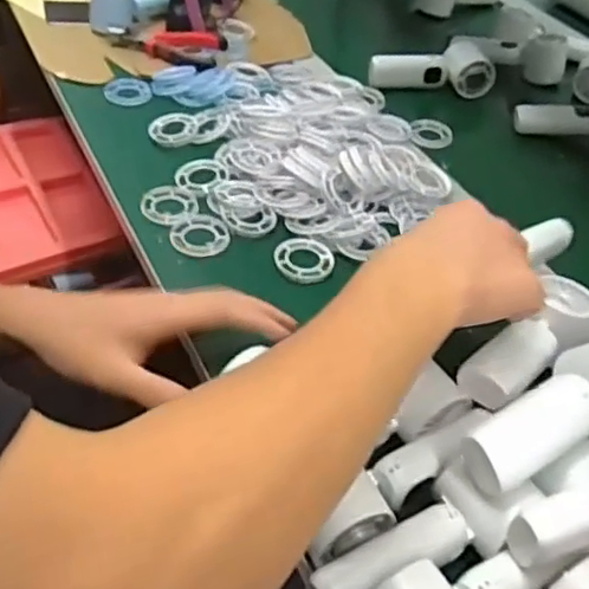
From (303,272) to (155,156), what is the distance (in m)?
0.229

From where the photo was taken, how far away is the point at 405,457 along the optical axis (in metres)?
0.447

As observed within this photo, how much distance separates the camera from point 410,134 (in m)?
0.816

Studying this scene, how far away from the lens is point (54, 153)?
108.8 centimetres

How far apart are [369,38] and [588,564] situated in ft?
4.459

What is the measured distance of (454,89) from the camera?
2.999ft

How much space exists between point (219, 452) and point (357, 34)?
1.521 meters

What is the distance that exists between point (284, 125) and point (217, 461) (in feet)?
1.813

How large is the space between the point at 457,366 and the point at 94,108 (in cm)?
53.5

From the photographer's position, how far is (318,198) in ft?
2.218

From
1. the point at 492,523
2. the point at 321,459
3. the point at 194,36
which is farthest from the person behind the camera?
the point at 194,36

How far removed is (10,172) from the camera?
1054 millimetres

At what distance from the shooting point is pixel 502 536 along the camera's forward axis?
416mm

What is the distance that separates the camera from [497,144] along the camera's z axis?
35.92 inches

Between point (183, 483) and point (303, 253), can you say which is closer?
point (183, 483)

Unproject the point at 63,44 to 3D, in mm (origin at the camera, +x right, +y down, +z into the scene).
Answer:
(-295, -321, 900)

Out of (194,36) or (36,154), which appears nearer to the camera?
(194,36)

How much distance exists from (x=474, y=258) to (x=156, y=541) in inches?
10.11

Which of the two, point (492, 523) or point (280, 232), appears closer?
point (492, 523)

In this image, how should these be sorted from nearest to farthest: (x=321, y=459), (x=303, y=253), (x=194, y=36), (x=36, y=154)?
1. (x=321, y=459)
2. (x=303, y=253)
3. (x=194, y=36)
4. (x=36, y=154)

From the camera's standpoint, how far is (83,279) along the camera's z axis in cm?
96.8

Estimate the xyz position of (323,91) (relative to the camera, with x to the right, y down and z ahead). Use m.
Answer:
(0.035, -0.244, 0.842)

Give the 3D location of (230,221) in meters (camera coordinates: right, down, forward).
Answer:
(-0.060, -0.069, 0.662)
